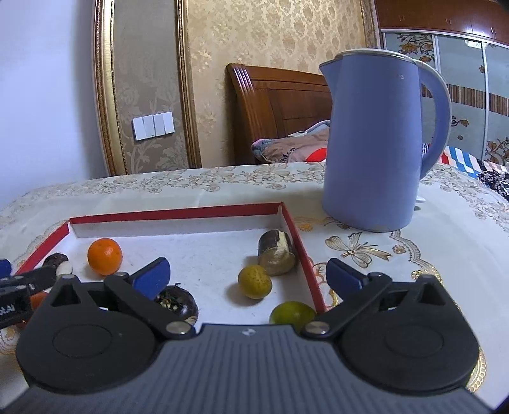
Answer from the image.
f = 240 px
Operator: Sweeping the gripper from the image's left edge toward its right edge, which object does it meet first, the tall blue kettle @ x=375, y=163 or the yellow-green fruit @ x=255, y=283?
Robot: the yellow-green fruit
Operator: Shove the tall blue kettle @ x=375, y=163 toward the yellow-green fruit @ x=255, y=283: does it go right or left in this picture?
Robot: left
